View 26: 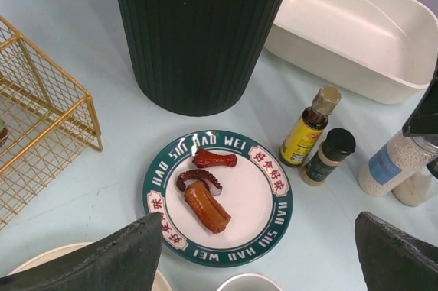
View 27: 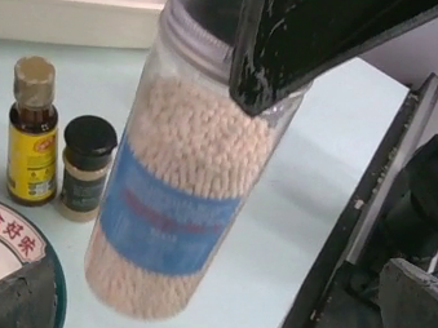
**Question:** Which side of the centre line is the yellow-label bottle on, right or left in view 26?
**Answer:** Right.

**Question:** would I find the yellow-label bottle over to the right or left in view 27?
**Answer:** Left.

